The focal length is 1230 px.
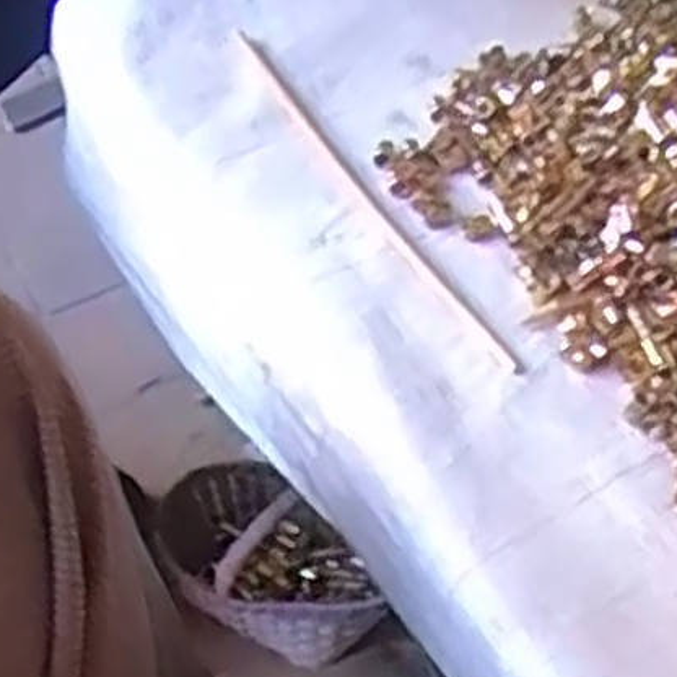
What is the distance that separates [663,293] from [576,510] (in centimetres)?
9.6

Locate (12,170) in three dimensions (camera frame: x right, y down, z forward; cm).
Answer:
(-31.4, -16.2, 117.9)

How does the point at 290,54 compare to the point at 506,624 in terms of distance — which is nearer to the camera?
the point at 506,624

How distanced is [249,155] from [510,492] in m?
0.193

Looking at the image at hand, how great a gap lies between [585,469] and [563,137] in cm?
15.6

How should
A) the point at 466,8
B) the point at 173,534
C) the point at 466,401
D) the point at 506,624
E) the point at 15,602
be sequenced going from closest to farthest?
the point at 15,602 → the point at 506,624 → the point at 466,401 → the point at 466,8 → the point at 173,534

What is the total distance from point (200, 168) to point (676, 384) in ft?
0.709

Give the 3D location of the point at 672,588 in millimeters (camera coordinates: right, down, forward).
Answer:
(109, 82, 408)

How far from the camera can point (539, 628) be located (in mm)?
396

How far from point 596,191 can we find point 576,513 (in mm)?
144

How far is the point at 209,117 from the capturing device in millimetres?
548

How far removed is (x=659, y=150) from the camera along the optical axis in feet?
1.672

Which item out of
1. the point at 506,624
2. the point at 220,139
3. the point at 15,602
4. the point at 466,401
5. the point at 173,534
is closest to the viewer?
the point at 15,602

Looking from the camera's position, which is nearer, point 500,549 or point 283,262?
point 500,549

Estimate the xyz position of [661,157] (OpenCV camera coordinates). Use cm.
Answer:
(12.7, -7.1, 50.8)

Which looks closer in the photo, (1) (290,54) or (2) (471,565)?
(2) (471,565)

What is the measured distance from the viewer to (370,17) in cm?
60.2

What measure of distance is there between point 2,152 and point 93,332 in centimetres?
25.5

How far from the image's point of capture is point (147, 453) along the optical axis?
0.944 metres

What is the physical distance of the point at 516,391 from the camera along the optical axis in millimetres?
457

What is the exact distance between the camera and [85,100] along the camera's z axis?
0.590 m

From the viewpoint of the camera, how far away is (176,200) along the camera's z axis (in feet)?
1.790

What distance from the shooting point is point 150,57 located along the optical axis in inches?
22.62
